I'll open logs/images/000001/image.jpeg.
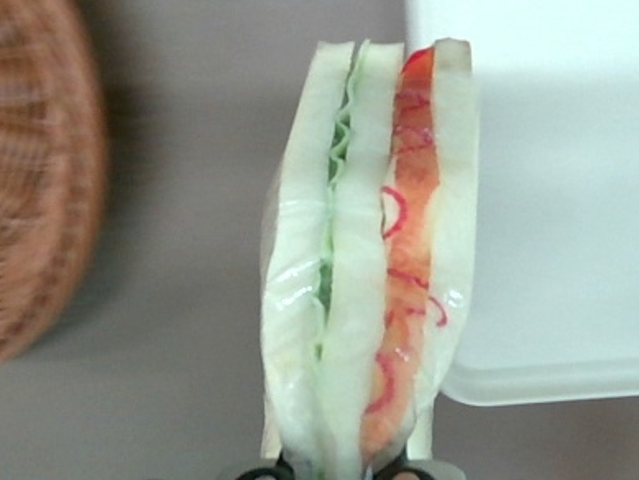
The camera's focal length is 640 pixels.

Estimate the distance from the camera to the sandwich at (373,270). roughly 147 mm
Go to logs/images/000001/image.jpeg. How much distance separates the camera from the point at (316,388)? roughly 139 mm
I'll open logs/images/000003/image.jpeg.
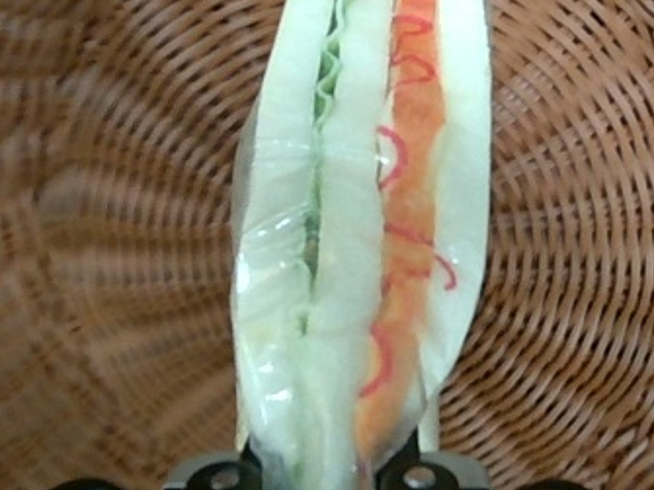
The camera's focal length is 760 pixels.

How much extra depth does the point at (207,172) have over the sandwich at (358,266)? roughly 107 mm
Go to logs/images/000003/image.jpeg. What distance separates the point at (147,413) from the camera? roughly 280 mm
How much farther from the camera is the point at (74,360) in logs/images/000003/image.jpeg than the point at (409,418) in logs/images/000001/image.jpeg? 139 mm
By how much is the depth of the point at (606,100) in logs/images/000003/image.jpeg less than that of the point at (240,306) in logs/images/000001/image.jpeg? 145 mm
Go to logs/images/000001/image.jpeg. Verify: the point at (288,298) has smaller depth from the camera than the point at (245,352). yes
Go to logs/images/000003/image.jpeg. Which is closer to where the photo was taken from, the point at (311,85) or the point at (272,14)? the point at (311,85)
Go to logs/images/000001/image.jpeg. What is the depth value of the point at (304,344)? roughly 142 mm
